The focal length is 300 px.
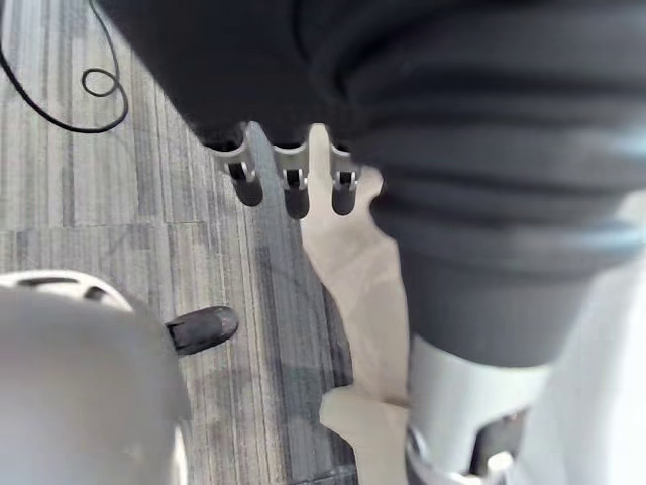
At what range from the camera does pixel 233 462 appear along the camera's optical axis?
511 millimetres

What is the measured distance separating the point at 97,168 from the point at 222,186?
202mm

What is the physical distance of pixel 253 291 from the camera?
1.829 ft

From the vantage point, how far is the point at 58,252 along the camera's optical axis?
1.607ft

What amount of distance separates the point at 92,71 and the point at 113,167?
18.2cm

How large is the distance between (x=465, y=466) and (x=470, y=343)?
0.034 meters

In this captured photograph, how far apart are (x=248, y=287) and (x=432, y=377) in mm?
519

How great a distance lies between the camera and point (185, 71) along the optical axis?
0.249 feet

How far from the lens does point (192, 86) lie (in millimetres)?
81

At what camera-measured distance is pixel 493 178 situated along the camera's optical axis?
0.153 ft

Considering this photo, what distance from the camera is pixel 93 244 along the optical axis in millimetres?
504

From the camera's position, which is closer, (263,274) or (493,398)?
(493,398)

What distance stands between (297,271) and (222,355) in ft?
0.639

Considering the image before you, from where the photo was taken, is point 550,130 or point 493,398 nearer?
point 550,130

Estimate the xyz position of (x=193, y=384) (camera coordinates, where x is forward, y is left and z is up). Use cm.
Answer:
(51.2, 23.0, -21.9)

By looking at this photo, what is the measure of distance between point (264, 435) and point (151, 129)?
575 millimetres

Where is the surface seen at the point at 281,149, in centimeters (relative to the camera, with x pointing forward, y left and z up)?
(14.1, 2.3, 4.8)

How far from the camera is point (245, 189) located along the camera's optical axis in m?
0.169

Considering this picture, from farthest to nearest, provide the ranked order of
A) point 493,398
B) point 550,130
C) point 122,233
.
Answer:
point 122,233 > point 493,398 > point 550,130

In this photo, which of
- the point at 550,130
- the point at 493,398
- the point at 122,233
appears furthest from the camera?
the point at 122,233

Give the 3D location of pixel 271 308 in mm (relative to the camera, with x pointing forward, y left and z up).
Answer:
(560, 110, -102)

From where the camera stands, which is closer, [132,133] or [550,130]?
[550,130]

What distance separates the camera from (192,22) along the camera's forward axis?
0.062 meters
